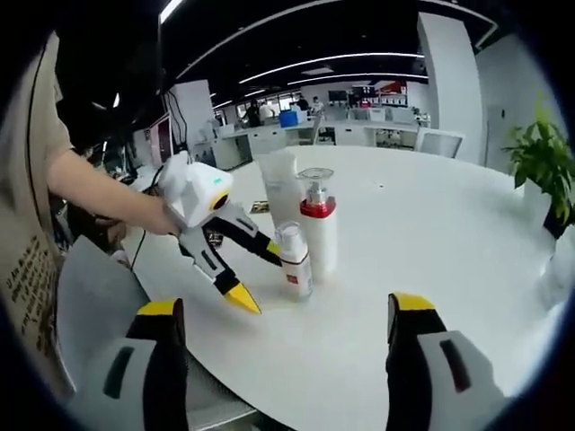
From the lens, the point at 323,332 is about 20.5cm away.
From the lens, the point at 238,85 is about 446.7cm away.
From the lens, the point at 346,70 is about 393.3cm away.
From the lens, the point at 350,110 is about 352.1cm away.
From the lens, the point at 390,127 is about 196.2cm away.
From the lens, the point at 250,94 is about 470.8cm away.
